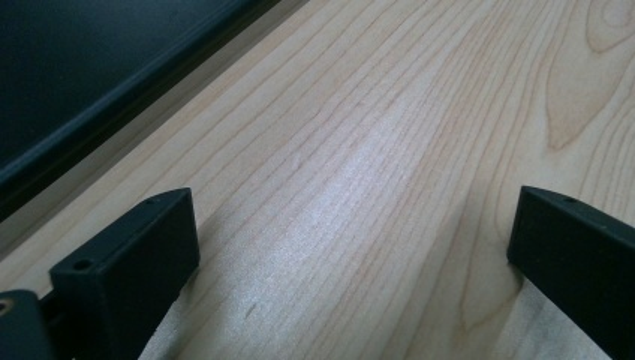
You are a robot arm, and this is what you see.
<question>Tell me the distance from the viewpoint to the spot at (385, 47). Use inches. Roughly is fine.</question>
<answer>About 6 inches from the camera.</answer>
<question>Tell me the distance from the viewpoint to the spot at (518, 299). Use inches. Roughly is fine.</question>
<answer>About 4 inches from the camera.</answer>
<question>Tell me the distance from the viewpoint to the spot at (143, 233). Use inches. Roughly is fine.</question>
<answer>About 3 inches from the camera.</answer>
<question>Tell me the distance from the viewpoint to the spot at (417, 221). Use inches. Roughly is fine.</question>
<answer>About 5 inches from the camera.</answer>
